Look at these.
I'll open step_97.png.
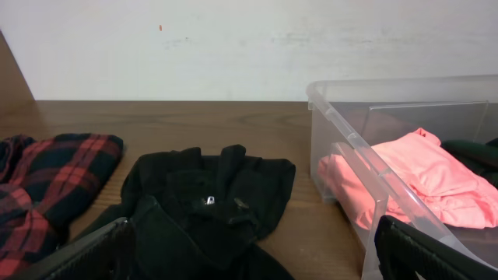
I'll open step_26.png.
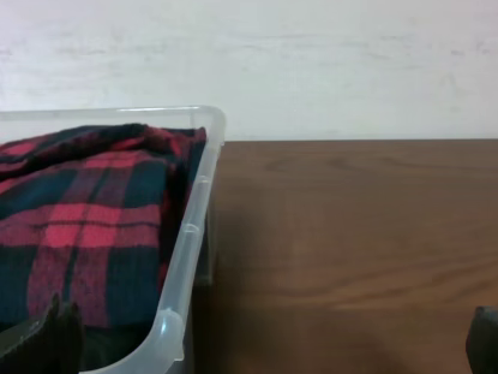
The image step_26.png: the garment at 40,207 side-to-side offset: 107mm to the left
